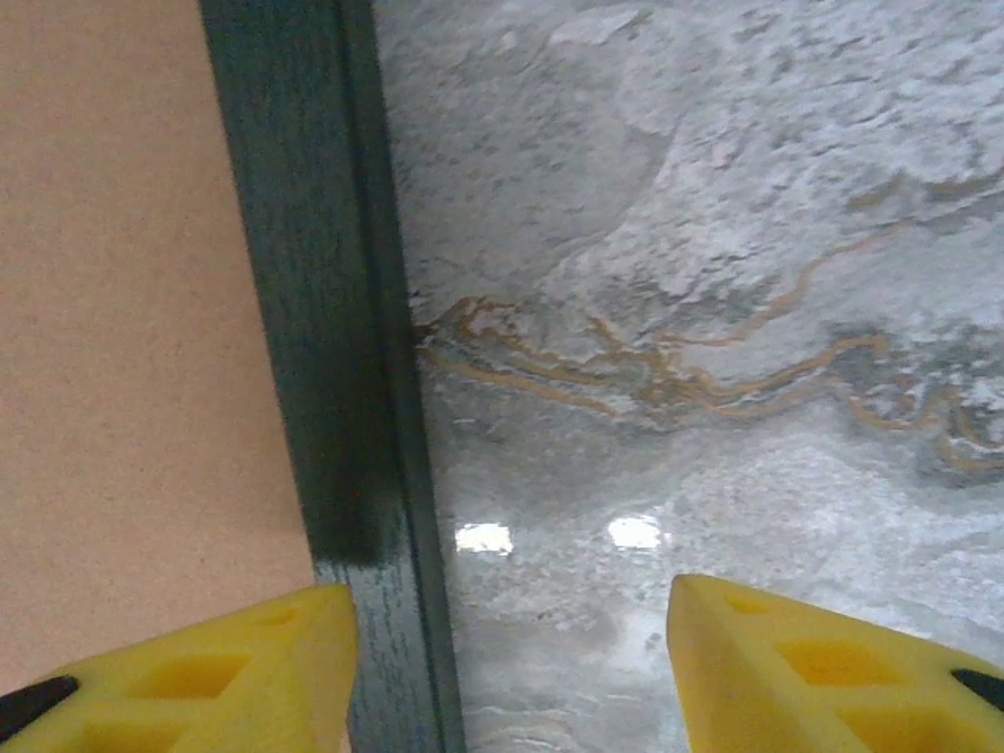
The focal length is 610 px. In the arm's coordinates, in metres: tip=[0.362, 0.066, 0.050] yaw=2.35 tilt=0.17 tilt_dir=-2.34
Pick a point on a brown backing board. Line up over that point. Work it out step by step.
Brown backing board: at (112, 312)
Going straight down, the gripper lands at: (509, 500)
Gap right in the image ≈ -0.074 m
Gap up in the image ≈ 0.042 m
Image right, in the arm's axes = (cos(yaw), sin(yaw)) = (cos(2.35), sin(2.35)) = (-0.703, 0.711)
Image up, in the arm's axes = (-sin(yaw), cos(yaw)) = (-0.711, -0.703)
Move = gap right × image right + gap up × image up = -0.074 × (-0.703, 0.711) + 0.042 × (-0.711, -0.703) = (0.022, -0.082) m
Target = tip + move = (0.362, 0.066) + (0.022, -0.082) = (0.384, -0.016) m
Length of the move = √(0.022² + (-0.082)²) = 0.085 m
Lined up before moving (within 0.02 m)? 0.085 ≥ 0.02, so no
